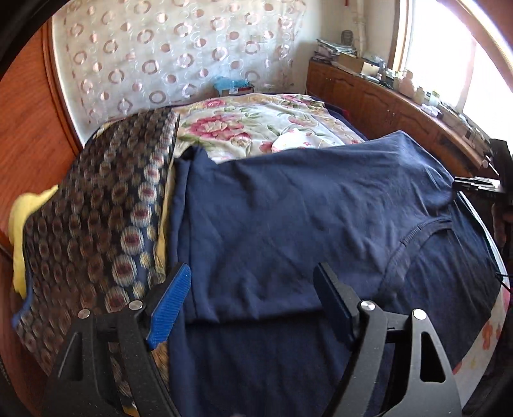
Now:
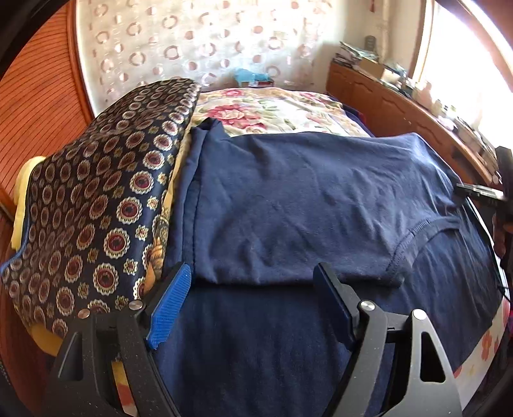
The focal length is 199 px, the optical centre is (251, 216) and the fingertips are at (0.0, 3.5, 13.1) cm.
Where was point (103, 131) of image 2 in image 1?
[87, 176]
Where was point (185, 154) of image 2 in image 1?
[172, 192]
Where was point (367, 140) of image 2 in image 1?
[352, 150]
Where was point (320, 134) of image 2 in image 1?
[305, 149]
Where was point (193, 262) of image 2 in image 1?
[194, 305]
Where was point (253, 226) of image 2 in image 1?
[246, 263]
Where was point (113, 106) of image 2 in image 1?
[93, 143]
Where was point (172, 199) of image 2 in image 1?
[164, 246]
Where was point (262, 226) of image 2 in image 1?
[254, 261]
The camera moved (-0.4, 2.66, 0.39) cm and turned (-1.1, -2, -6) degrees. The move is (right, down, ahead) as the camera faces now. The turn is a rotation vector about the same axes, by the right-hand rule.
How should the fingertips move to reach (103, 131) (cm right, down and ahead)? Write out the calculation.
Same point in image 1: (87, 176)
Lens distortion: too large to triangulate
Depth by eye ≈ 14.4 cm
Right of the camera ≈ -14.9 cm
Down from the camera ≈ -8.5 cm
Offset = (right, down, depth) − fingertips = (-14.9, -8.5, 14.4) − (0.0, 3.5, 13.1) = (-14.9, -12.0, 1.3) cm
Is that point where the fingertips would close? no
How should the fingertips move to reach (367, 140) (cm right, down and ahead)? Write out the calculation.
Same point in image 1: (352, 150)
Lens distortion: too large to triangulate
Depth by eye ≈ 25.7 cm
Right of the camera ≈ 18.2 cm
Down from the camera ≈ -11.8 cm
Offset = (right, down, depth) − fingertips = (18.2, -11.8, 25.7) − (0.0, 3.5, 13.1) = (18.2, -15.3, 12.6) cm
Is that point where the fingertips would close? no
